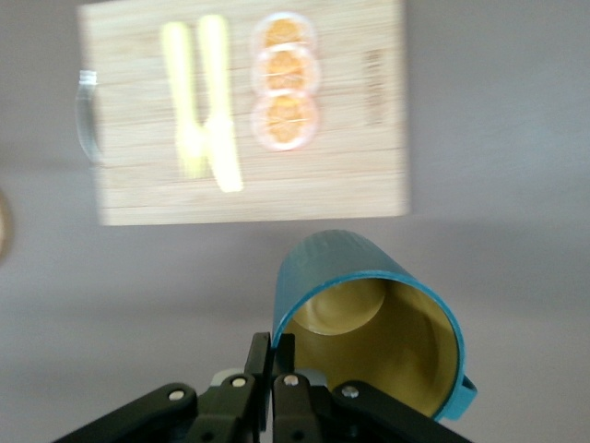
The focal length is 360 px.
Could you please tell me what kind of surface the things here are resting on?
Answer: They appear to be resting on a plain, smooth grey surface.
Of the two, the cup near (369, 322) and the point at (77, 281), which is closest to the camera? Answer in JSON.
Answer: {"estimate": "cup near (369, 322)"}
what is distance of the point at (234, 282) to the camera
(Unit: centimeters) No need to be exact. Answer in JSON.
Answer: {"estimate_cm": 39}
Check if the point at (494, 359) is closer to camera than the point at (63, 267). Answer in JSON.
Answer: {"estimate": true}
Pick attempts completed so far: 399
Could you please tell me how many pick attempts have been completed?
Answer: So far, 399 pick attempts have been completed.
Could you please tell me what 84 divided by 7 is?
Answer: It is 12.
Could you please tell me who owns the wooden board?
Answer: I'm sorry, but I can't tell who owns the board from a photo.
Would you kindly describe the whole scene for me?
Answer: A black gripper is at the rim of a blue cup with a yellowish inside, which is tipped so that its opening faces the camera. Beyond it is a light wooden board with a pale yellow fork and knife and three round orange-and-white shapes on it. The far part of the view looks blurry and brightly lit.
